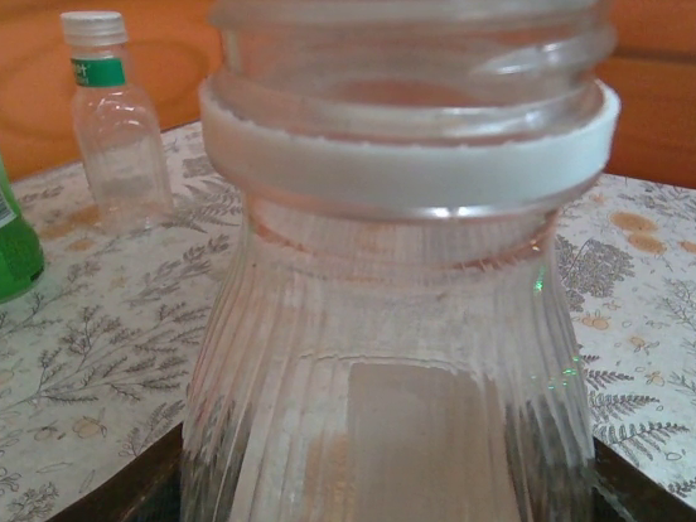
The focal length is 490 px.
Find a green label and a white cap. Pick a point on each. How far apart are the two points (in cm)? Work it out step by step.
Green label: pixel (93, 72), depth ≈ 34.6 cm
White cap: pixel (87, 28), depth ≈ 33.3 cm
Difference across the image ≈ 2.6 cm
Depth difference = 34.6 − 33.3 = 1.3 cm
Straight-line distance = √(difference across the image² + depth difference²) = √(2.6² + 1.3²) = 2.9 cm
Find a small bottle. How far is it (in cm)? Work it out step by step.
Location: (116, 122)
Edges: (88, 12), (142, 228)
Apparent size = √((142 − 88)² + (228 − 12)²) = 223 px
Physical size ≈ 16.2 cm
Depth = focal length × physical size ÷ apparent size = 490 × 16.2 ÷ 223 = 35.6 cm
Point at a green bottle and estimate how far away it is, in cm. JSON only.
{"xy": [4, 260], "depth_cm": 30.8}
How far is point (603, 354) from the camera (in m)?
0.295
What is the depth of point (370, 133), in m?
0.244
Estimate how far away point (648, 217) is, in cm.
46.3
